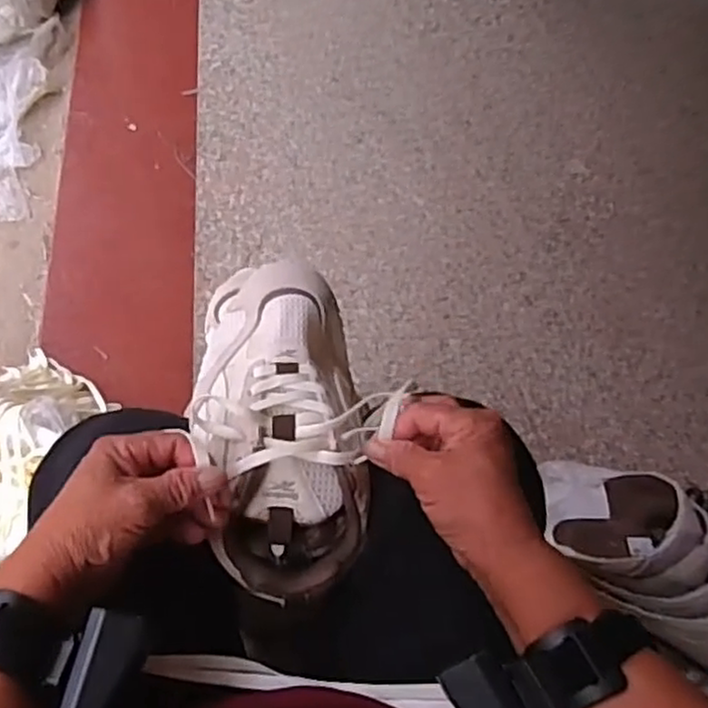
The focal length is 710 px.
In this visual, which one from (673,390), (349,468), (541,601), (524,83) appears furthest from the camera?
(524,83)

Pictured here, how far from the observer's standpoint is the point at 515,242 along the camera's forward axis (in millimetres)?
1141

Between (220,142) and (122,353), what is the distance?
0.405 m

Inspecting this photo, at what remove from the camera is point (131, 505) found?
1.245 feet

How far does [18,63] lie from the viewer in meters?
1.141

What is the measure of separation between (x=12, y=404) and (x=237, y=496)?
1.328 ft

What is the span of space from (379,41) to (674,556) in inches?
37.97

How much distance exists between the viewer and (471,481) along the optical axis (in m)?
0.403

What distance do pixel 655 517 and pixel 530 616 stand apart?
23.07 inches

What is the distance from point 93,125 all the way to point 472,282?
0.650m

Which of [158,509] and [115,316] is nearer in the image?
[158,509]

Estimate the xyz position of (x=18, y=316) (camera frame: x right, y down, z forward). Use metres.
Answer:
(-0.484, -0.055, 0.961)

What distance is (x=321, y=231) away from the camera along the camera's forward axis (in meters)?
1.097

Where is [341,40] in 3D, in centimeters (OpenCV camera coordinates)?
(-3.1, -56.6, 128.8)

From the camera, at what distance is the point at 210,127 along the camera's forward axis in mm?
1144

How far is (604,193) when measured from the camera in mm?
1217

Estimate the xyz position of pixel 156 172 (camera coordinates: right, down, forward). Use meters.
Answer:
(-0.315, -0.285, 1.080)

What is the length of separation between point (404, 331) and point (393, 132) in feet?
1.241

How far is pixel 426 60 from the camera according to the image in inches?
51.13

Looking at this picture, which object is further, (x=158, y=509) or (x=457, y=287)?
(x=457, y=287)

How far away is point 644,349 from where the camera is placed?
3.574ft

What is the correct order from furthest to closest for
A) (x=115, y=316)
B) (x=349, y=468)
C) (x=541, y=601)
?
1. (x=115, y=316)
2. (x=349, y=468)
3. (x=541, y=601)

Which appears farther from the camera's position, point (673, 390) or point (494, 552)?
point (673, 390)
